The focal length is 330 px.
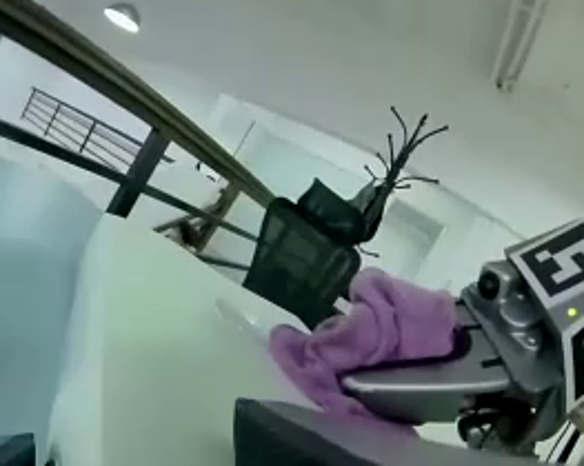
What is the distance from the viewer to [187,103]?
4553 mm

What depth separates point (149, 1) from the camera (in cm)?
413.5

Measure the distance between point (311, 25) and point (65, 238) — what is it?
4197 mm

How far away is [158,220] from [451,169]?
2.928 metres

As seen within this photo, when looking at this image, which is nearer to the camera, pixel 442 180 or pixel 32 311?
pixel 32 311

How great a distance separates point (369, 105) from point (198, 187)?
1954mm

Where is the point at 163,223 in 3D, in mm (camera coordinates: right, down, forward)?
(-1296, -115, 3299)

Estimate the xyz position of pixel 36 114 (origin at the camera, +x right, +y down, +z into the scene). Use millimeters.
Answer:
(-4411, -2347, 4731)

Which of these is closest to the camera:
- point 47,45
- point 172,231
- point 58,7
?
point 47,45

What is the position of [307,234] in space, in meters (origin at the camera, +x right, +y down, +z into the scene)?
(0.063, 0.004, 1.410)

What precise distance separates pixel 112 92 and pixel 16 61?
6.719 metres

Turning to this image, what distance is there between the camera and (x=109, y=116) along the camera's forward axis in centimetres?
463.0

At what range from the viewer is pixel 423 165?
3508 mm

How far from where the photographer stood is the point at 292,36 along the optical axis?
3780mm

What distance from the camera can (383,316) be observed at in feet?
0.704

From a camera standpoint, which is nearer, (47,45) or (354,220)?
(47,45)

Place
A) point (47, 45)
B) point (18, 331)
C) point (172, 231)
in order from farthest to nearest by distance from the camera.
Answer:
point (172, 231), point (47, 45), point (18, 331)

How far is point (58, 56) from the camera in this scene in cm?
48.3

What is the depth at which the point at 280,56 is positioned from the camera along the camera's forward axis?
382.1 centimetres

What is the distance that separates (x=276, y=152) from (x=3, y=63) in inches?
215.60

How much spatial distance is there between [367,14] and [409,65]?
26.41 inches

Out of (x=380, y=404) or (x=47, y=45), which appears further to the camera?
(x=47, y=45)

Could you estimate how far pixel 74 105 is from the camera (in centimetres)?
473.1
